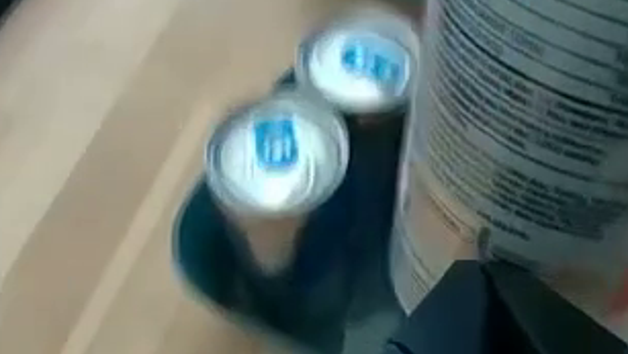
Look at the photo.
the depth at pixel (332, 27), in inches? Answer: About 10.9 inches from the camera.
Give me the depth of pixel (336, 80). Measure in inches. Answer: About 10.3 inches.
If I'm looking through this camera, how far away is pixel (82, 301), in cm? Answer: That's 36.4 centimeters.
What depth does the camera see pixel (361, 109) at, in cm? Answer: 25.5 centimeters.
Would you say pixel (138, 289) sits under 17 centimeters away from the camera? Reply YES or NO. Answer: NO.
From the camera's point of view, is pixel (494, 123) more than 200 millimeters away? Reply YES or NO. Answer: NO.
